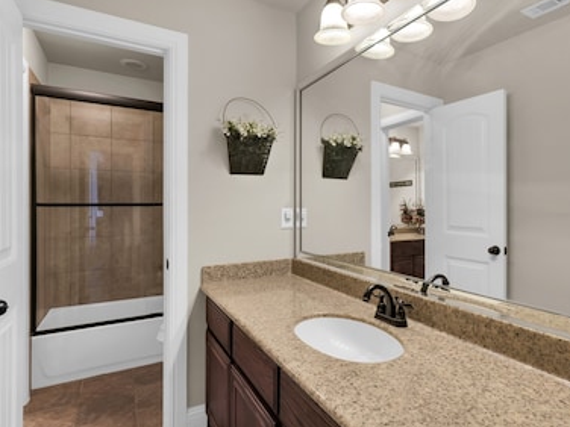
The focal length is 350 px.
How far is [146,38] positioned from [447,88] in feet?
4.79

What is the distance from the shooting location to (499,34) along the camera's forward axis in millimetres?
977

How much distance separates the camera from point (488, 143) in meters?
1.01

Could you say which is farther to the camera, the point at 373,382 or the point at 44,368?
the point at 44,368

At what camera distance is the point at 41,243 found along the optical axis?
291 cm

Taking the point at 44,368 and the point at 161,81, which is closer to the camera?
the point at 44,368

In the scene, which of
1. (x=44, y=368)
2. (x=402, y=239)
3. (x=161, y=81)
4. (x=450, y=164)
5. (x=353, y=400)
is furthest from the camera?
(x=161, y=81)

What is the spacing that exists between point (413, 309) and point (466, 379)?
43cm

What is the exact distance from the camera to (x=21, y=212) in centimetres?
161

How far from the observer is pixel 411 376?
0.80m

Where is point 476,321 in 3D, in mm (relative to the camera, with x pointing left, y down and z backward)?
(-572, 322, -969)

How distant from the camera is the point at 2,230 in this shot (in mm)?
1392

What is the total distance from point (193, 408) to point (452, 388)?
1.62m

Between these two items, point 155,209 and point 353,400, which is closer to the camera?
point 353,400

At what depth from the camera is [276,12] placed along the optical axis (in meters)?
2.11

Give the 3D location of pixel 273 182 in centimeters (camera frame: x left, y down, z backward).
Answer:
(5, -18, -210)

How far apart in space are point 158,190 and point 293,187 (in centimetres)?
172

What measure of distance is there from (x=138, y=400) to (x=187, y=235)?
121 centimetres

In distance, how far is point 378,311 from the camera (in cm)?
124

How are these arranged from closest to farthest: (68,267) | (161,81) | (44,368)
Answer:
1. (44,368)
2. (68,267)
3. (161,81)

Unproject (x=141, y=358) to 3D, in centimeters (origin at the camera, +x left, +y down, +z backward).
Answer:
(106, 111, -280)

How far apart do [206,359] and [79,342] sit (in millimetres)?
1227

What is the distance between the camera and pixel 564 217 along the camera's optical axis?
2.65 feet
